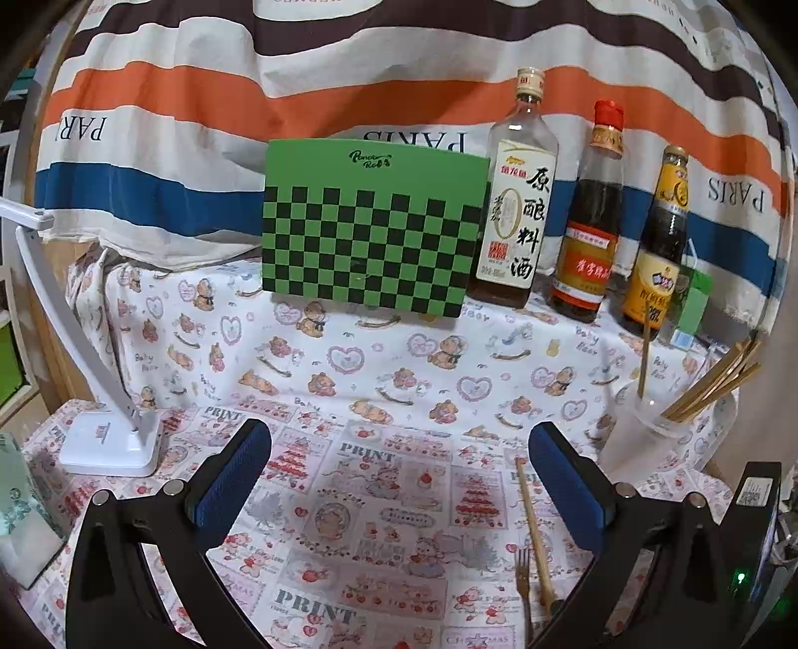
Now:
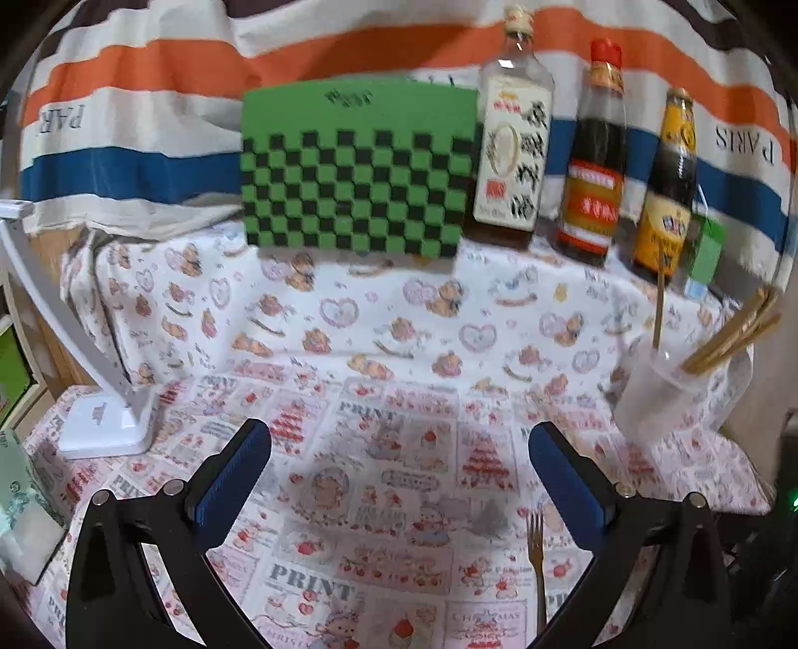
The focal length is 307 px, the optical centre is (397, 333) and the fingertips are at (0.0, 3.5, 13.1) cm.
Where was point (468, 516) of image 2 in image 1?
[461, 551]
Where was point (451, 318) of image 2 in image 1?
[450, 370]
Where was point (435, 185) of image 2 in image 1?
[444, 249]
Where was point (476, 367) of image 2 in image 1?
[471, 415]
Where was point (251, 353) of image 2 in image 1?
[257, 390]
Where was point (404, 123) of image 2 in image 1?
[420, 189]
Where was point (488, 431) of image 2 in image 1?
[480, 474]
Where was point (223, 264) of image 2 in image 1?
[236, 303]
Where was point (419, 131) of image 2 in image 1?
[433, 198]
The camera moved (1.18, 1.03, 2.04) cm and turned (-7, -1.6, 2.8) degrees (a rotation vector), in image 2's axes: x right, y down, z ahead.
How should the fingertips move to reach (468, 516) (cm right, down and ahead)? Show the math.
Same point in image 1: (461, 551)
Lens distortion: too large to triangulate
Depth by eye ~ 19.1 cm
Right of the camera ~ 5.2 cm
Down from the camera ~ 13.4 cm
From the fingertips = (right, down, depth) - fingertips = (5.2, 13.4, 19.1) - (0.0, 3.5, 13.1) = (5.2, 9.9, 6.0) cm
Between the fingers? no
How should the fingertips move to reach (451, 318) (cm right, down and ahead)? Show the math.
Same point in image 1: (450, 370)
Lens distortion: small
Without the rotation = (450, 370) rotated by (7, 1.6, -2.8) degrees = (459, 330)
Shift in y = 330 - 318 = 12 px
Pixels from centre = 330 - 333 = -3 px
Depth = (focal length * move down - pixels from centre * move ahead) / shift = (307 * 1.03 - (-3) * 2.04) / 12 = (316.21 - (-6.12)) / 12 = 322.33 / 12 = 26.9 cm
Right of the camera = (x - centre x) * depth / focal length = (451 - 397) * 26.9 / 307 = 4.7 cm
Down from the camera = (y - centre y) * depth / focal length = (318 - 333) * 26.9 / 307 = -1.3 cm
From the fingertips = (right, down, depth) - fingertips = (4.7, -1.3, 26.9) - (0.0, 3.5, 13.1) = (4.7, -4.8, 13.8) cm
Between the fingers? no
